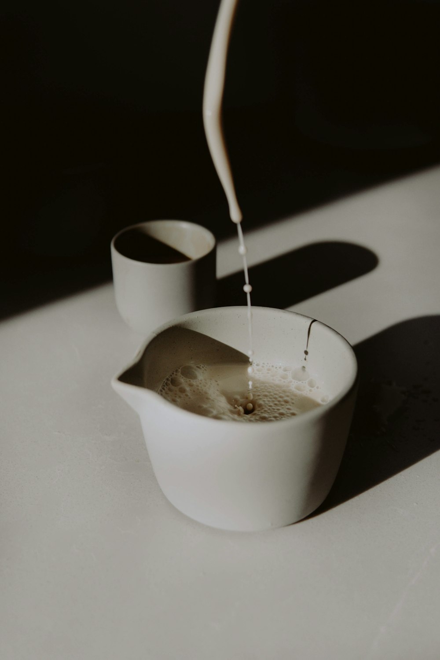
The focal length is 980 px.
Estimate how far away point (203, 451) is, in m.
0.450
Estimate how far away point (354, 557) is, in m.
0.486
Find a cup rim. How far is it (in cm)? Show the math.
Pixel: (232, 423)
Edge pixels: (117, 372), (357, 380)
Apparent size = √((357 - 117)² + (380 - 372)²) = 240 px
Physical size ≈ 11.2 cm
Distance = focal length · physical size / apparent size = 980 · 11.2 / 240 = 45.7 cm
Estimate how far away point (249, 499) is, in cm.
46.4
